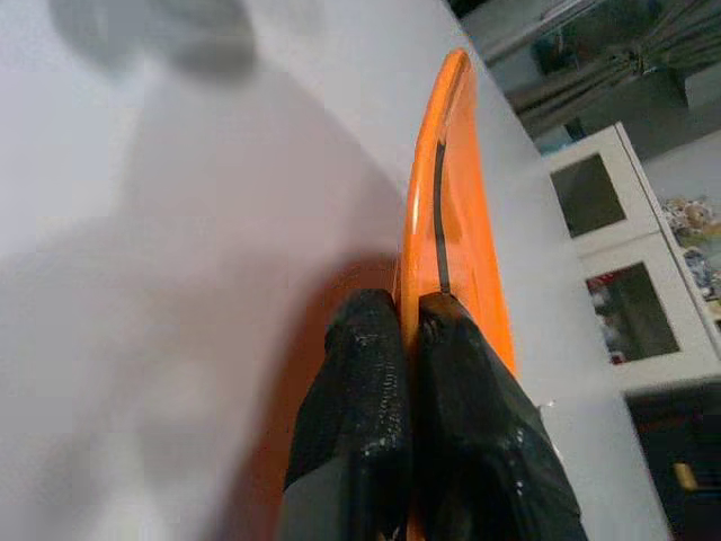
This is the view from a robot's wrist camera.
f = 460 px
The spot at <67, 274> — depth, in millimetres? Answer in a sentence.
The distance from the camera to the spot at <67, 274> is 106 millimetres.
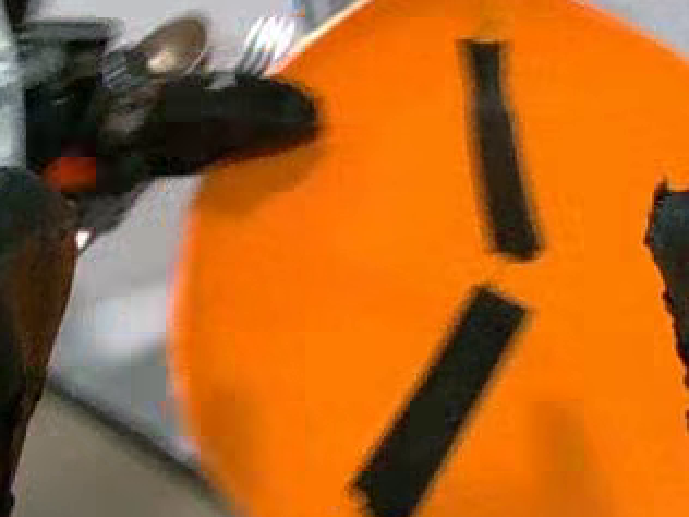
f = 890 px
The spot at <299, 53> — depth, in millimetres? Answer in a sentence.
The distance from the camera to the spot at <299, 53> is 305 millimetres.
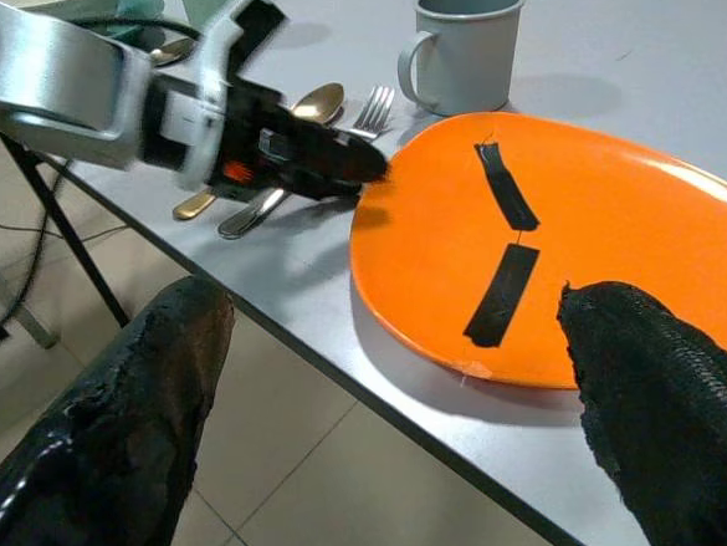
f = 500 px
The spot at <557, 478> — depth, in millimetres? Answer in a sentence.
The distance from the camera to the spot at <557, 478> is 196 millimetres.
